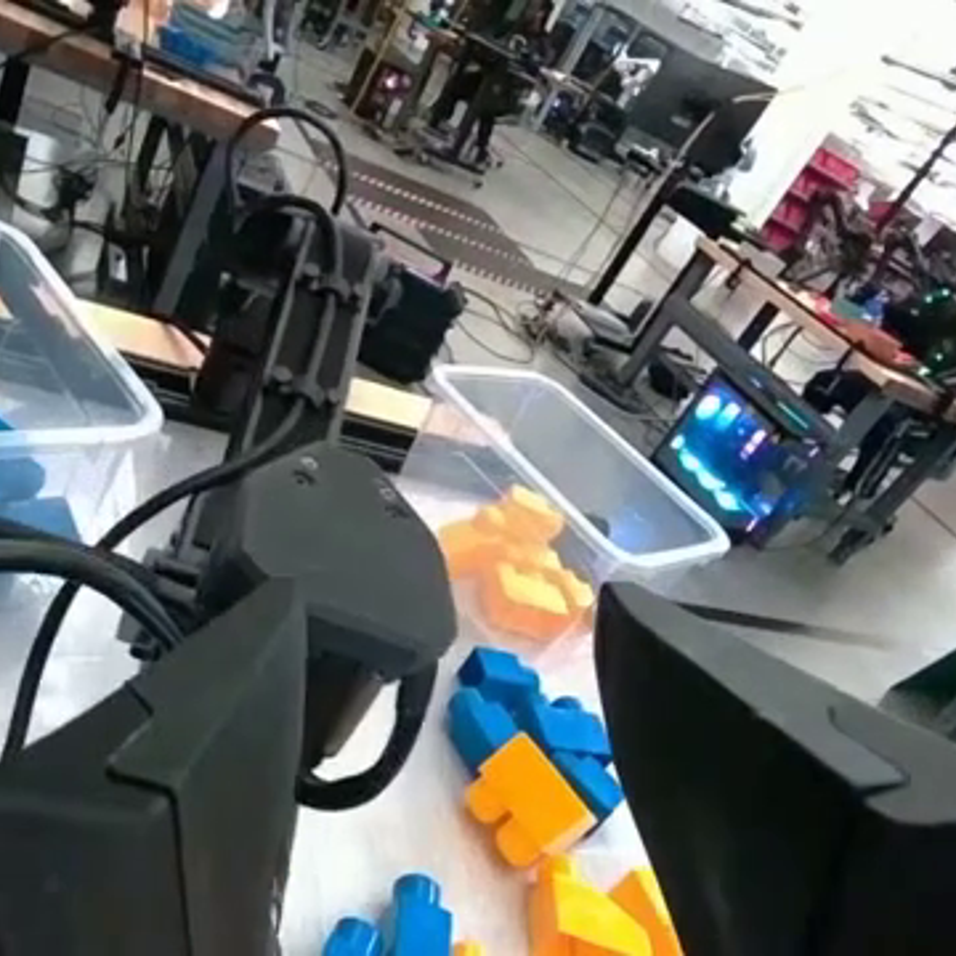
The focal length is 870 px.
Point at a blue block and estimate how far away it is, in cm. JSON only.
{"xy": [481, 726], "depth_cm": 59.3}
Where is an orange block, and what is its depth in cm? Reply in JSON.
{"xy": [524, 800], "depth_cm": 54.3}
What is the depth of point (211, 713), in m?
0.068
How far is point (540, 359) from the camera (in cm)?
411.6
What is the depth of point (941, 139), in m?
4.048
